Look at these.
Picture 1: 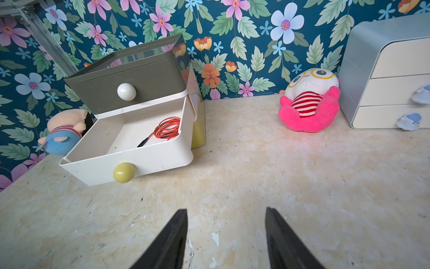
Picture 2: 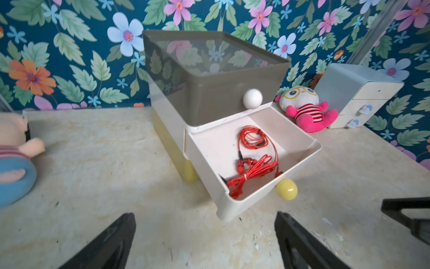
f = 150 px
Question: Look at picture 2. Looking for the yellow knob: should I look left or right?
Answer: Right.

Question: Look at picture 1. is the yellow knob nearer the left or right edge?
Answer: Left.

